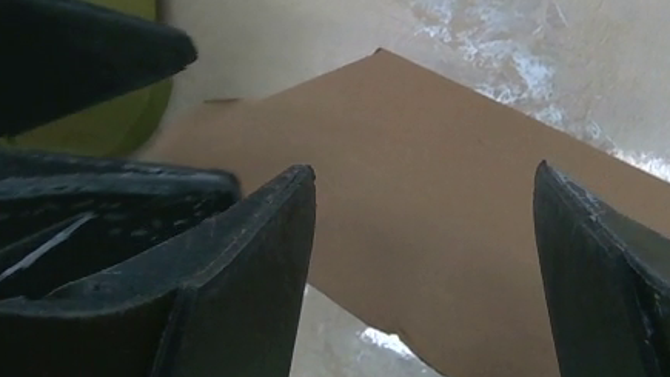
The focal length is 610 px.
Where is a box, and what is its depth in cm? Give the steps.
Position in the image: (422, 163)
Edges: (354, 314), (492, 102)
Apparent size = sqrt((492 - 354)**2 + (314 - 102)**2) = 253 px
Physical size ~ 14.3 cm
Distance = focal length * physical size / apparent size = 610 * 14.3 / 253 = 34.5 cm
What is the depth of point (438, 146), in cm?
34.8
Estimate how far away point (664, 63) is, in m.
0.325
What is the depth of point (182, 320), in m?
0.069
